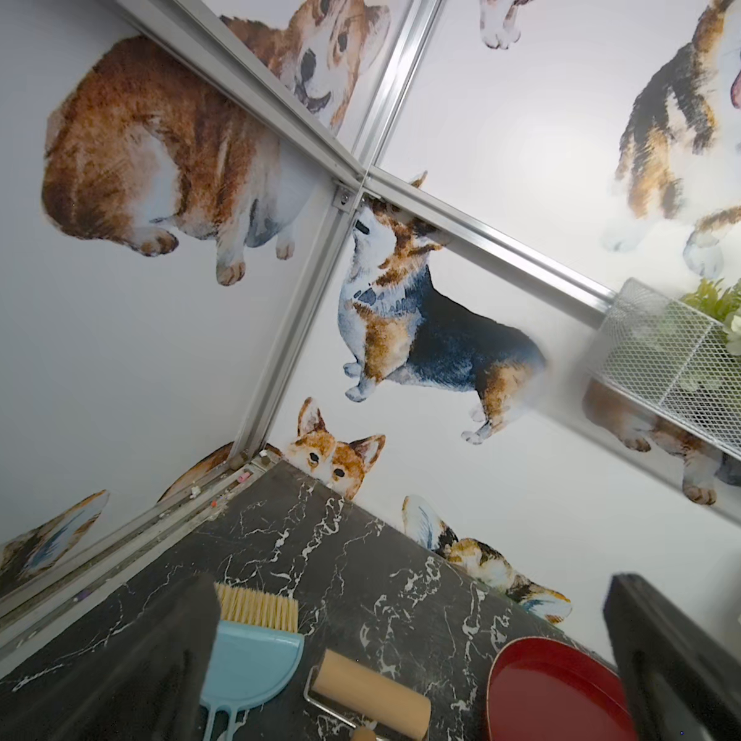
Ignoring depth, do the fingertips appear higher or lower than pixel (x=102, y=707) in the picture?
In the picture, the fingertips appear higher than pixel (x=102, y=707).
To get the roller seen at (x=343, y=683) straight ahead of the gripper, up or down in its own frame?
Go down.
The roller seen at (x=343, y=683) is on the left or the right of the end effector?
Pretty sure it's left.
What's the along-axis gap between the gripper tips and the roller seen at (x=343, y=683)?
Approximately 13.7cm.
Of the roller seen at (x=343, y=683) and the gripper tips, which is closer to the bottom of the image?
The roller seen at (x=343, y=683) is closer to the bottom edge than the gripper tips.
